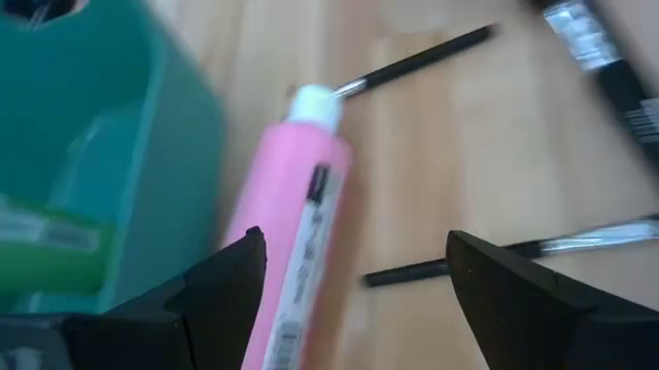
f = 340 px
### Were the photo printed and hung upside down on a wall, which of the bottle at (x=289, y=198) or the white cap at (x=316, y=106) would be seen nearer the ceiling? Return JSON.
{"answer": "the bottle"}

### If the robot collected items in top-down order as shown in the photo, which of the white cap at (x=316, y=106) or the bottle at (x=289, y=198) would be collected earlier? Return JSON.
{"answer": "the white cap"}

